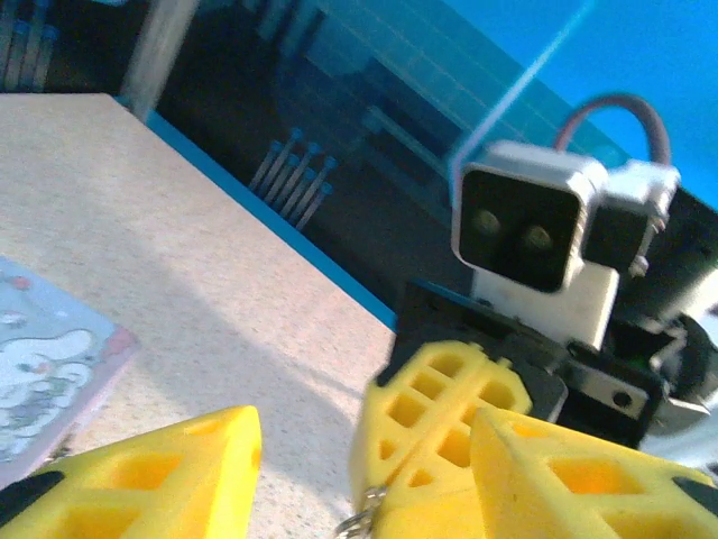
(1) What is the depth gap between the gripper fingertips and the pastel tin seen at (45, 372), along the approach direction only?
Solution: 15 centimetres.
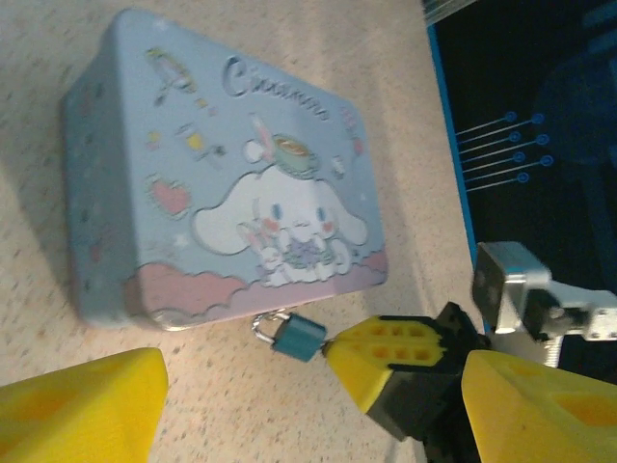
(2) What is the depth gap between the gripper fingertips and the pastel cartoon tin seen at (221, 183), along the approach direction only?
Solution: 9 centimetres.
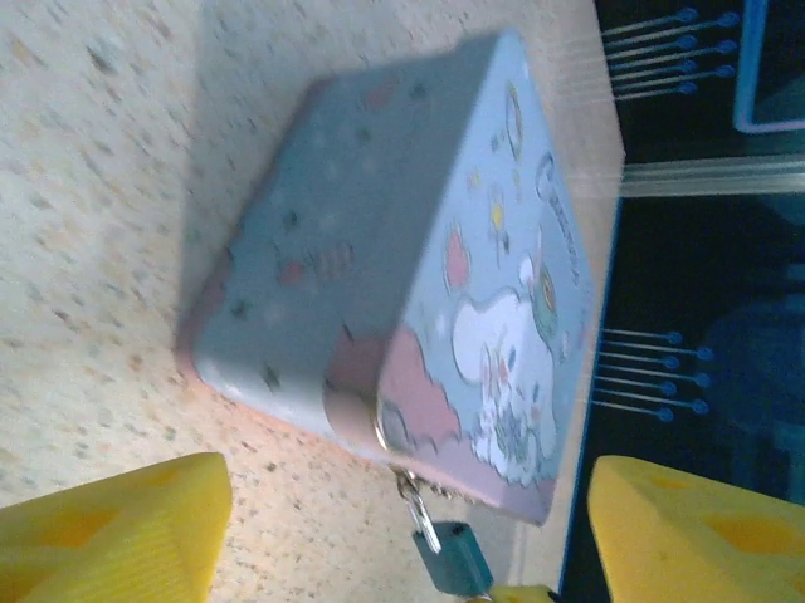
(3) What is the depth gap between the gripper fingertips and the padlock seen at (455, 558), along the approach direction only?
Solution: 5 centimetres.
